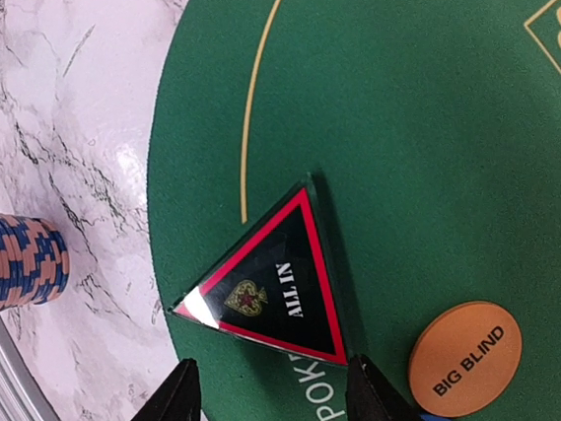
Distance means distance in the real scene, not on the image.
the spot at pixel x=119, y=352–the spot at pixel x=470, y=278 distance: 0.144 metres
estimated depth of the spot at pixel x=470, y=278: 0.110 metres
measured depth of the spot at pixel x=119, y=352: 0.127 metres
direct distance the spot at pixel x=86, y=82–the spot at pixel x=374, y=256: 0.140 metres
the spot at pixel x=374, y=256 depth from viewpoint: 0.114 metres
